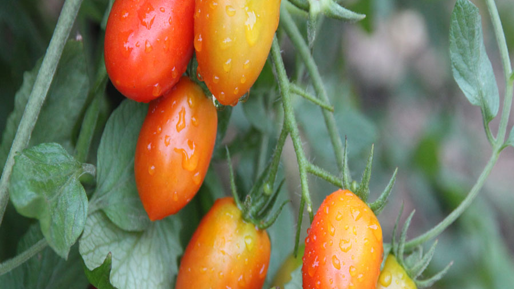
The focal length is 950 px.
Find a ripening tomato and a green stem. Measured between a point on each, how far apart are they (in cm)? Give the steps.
Ripening tomato: pixel (236, 10), depth ≈ 25.0 cm
Green stem: pixel (291, 121), depth ≈ 27.7 cm
Gap in the image plane ≈ 3.1 cm
Depth gap = 27.7 - 25.0 = 2.7 cm
Distance = √(gap in the image plane² + depth gap²) = √(3.1² + 2.7²) = 4.1 cm
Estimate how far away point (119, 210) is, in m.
0.293
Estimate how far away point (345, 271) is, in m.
0.259
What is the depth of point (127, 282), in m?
0.293
